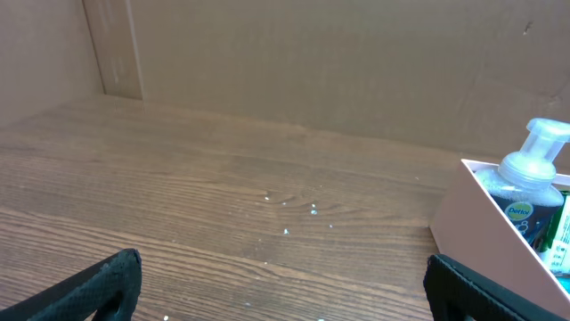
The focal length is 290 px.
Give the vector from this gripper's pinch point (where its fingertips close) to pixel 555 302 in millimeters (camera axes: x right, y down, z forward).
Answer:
(174, 57, 90)

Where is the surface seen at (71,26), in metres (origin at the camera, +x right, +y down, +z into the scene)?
(-0.424, -0.266, 0.564)

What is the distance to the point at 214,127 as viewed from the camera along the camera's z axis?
0.564m

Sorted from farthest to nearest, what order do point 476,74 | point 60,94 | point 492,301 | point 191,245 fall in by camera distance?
point 60,94 → point 476,74 → point 191,245 → point 492,301

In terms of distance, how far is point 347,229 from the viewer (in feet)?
1.151

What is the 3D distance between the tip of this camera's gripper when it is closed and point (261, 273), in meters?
0.206

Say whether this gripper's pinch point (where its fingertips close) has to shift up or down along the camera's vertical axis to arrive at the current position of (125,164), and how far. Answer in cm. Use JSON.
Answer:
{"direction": "up", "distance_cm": 2.9}

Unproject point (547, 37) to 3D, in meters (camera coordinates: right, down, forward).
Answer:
(0.422, -0.201, 0.464)

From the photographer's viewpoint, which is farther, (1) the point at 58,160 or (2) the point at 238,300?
(1) the point at 58,160

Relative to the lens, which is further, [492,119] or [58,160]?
[492,119]

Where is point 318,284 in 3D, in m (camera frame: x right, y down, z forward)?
(0.031, 0.120, 0.281)

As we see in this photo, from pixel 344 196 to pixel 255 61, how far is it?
0.316 m

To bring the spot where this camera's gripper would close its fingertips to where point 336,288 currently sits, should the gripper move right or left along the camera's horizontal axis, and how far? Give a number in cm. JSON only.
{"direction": "right", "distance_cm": 4.9}

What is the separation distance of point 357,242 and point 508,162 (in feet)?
0.559

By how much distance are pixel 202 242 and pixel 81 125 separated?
14.96 inches

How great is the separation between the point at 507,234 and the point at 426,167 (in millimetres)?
285

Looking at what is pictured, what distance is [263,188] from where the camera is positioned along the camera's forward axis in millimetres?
406

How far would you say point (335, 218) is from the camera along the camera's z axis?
1.202ft

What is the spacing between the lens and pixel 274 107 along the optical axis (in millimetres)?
597

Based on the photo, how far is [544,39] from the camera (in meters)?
0.466

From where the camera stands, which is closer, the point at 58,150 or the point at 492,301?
the point at 492,301

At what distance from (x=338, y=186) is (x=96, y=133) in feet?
1.382

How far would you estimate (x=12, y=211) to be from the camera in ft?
1.055

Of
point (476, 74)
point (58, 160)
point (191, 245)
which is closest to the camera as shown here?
point (191, 245)

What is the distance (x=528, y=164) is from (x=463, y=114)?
1.031ft

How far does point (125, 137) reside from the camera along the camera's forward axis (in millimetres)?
491

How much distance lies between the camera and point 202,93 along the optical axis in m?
0.608
